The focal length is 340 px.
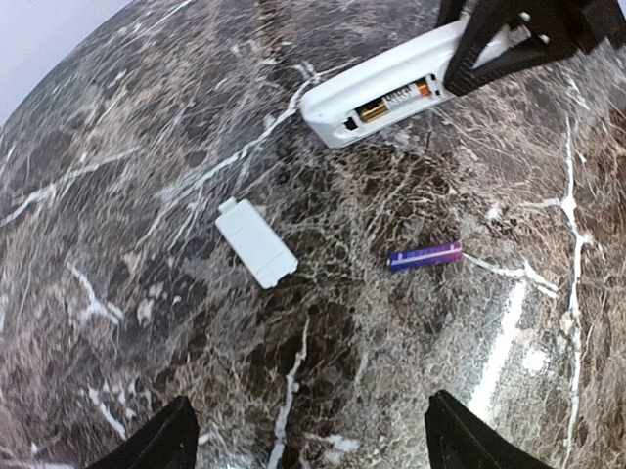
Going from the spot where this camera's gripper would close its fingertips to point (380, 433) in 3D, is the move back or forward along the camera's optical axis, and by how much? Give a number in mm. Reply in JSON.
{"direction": "forward", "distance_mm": 55}

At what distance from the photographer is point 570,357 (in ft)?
0.49

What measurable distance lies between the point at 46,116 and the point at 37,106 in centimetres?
4.2

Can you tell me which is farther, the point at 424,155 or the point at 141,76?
the point at 141,76

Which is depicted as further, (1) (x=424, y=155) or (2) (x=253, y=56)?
(2) (x=253, y=56)

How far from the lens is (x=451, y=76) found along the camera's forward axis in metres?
0.15

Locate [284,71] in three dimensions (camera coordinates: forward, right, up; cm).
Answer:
(25.8, -1.7, 13.7)

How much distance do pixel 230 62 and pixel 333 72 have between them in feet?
0.32

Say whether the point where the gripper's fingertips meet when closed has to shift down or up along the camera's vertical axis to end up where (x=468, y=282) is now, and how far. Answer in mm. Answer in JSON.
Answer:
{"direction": "up", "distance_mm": 27}

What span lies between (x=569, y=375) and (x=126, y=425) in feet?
0.86

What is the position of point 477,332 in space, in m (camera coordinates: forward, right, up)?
(0.163, 0.095, -0.053)

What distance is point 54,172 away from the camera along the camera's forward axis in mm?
243

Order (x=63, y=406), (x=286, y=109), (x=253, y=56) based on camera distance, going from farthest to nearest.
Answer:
1. (x=253, y=56)
2. (x=286, y=109)
3. (x=63, y=406)

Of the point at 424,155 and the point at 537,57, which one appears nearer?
the point at 537,57

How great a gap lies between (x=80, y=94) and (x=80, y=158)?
10.9 cm

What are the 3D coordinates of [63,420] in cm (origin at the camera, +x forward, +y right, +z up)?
(15.7, -15.9, -12.1)

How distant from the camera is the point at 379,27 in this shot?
0.28 meters

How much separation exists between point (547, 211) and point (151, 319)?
265 mm

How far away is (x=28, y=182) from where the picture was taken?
244 millimetres

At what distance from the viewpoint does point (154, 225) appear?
0.683 feet

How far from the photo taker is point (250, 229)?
199 millimetres

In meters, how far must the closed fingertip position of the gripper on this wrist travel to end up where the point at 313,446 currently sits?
0.08

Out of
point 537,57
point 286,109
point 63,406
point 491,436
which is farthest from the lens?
point 286,109

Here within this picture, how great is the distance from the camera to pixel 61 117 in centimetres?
27.6

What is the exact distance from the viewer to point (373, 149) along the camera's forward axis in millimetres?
217

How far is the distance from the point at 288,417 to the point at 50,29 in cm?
55.4

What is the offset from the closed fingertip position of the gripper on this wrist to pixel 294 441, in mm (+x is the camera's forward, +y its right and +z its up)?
(57, -8, -51)
